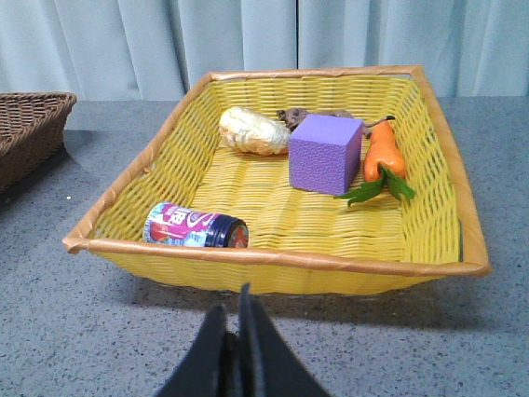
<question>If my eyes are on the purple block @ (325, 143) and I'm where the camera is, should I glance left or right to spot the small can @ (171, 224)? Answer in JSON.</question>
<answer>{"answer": "left"}</answer>
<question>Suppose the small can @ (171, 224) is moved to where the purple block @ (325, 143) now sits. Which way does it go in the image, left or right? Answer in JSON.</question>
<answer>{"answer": "right"}</answer>
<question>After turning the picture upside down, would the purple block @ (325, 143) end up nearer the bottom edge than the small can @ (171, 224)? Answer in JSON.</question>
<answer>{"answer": "yes"}</answer>
